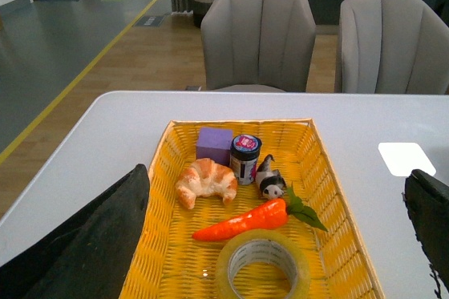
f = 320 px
Can you tell me how I should move the hand, sideways, vertically and forward or back, to get to the basket at (x=173, y=266) (cm)?
left by 10.2, down by 31.7, forward by 18.2
Looking at the wrist camera feed, what's the up/down separation between the tape and the gripper's pointing line (cm)?
down by 28.3
By how much should the gripper move forward to bring its tips level with the tape (cm)? Number only.
18.8
